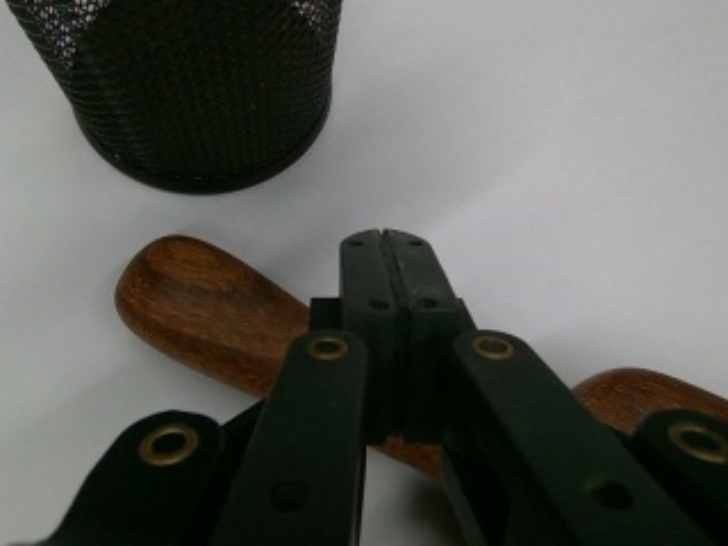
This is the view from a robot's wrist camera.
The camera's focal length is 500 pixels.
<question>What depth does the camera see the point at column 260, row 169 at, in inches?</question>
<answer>It's 6.0 in away.</answer>
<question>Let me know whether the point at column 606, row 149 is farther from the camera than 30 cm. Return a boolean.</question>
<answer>False</answer>
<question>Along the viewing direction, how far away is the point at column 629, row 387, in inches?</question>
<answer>The camera is 4.3 in from the point at column 629, row 387.</answer>
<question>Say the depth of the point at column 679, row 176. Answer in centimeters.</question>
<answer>It's 18.2 cm away.</answer>
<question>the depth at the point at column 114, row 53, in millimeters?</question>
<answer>I'd say 99 mm.</answer>
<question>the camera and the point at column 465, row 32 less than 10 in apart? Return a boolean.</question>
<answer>True</answer>
